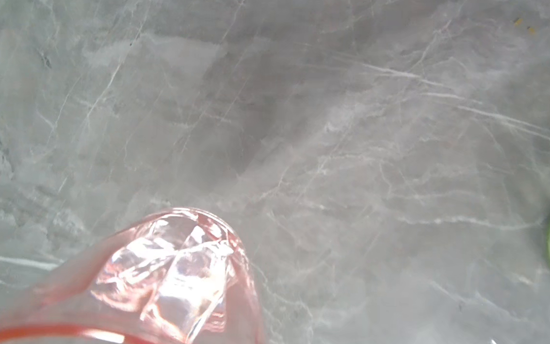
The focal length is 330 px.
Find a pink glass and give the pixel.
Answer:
[143,300]

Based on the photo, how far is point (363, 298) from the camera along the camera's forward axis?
226 mm

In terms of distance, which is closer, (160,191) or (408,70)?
(408,70)

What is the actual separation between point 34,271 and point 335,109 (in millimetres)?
286

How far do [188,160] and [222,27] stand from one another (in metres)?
0.100

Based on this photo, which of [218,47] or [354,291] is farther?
[218,47]

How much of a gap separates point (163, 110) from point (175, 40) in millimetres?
54

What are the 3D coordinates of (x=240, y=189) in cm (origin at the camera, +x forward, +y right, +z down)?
(24.7, -2.6, 1.3)

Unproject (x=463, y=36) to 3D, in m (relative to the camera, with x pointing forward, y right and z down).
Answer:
(0.223, 0.125, -0.084)

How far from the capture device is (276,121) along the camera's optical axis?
0.801ft

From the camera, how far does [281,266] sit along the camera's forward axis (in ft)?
0.781

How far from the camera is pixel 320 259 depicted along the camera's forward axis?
23.3cm

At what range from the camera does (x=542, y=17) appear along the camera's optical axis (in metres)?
0.215

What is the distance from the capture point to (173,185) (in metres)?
0.258

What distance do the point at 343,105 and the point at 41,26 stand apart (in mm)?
273

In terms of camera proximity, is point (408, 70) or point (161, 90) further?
point (161, 90)

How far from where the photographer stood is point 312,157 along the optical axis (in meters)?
0.238

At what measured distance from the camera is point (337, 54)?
9.37 inches
